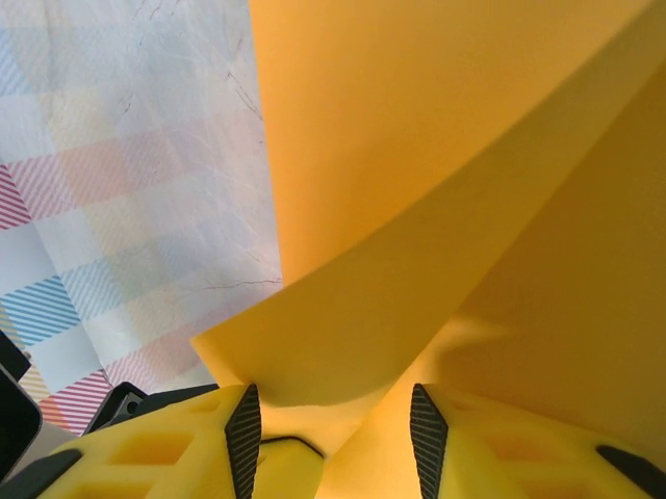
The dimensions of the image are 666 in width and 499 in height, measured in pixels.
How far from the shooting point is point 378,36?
2.76 inches

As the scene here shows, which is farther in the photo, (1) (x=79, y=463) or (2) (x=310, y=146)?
(2) (x=310, y=146)

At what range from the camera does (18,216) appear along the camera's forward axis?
0.571m

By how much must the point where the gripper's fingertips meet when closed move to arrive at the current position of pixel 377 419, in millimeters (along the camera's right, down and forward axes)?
(11, 8, 12)

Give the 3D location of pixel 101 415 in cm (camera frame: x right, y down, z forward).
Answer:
(-9.5, 6.9, 17.0)

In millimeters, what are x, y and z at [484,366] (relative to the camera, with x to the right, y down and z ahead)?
(31, 23, 80)

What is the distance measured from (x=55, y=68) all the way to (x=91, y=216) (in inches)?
4.23

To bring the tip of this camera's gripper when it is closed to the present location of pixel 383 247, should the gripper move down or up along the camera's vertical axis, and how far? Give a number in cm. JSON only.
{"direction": "up", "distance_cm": 3.6}

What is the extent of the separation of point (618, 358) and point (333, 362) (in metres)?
0.051

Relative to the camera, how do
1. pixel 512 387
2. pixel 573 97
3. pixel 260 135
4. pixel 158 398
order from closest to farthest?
pixel 573 97 → pixel 512 387 → pixel 260 135 → pixel 158 398

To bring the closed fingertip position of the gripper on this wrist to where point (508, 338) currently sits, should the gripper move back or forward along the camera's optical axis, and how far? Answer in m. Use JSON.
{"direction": "back", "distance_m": 0.019}

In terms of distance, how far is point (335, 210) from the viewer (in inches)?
3.76

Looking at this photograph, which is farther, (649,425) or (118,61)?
(118,61)

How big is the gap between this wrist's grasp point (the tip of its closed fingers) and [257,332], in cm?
2.6

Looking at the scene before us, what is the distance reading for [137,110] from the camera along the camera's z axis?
157 millimetres

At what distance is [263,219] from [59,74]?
173mm

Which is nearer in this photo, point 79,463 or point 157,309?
point 79,463

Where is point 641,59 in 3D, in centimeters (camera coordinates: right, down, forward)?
(3.6, -2.2, 4.7)

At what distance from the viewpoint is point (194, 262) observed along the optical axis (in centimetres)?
17.7

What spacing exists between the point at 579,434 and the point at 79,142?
269 millimetres

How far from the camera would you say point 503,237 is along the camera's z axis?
6.5cm

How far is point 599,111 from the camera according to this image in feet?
0.170

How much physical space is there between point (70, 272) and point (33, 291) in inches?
6.25

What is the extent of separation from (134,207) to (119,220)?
0.040 metres

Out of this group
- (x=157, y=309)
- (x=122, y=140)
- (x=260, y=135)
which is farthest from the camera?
(x=157, y=309)

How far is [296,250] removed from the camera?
11.4 cm

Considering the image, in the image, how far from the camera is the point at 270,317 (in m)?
0.083
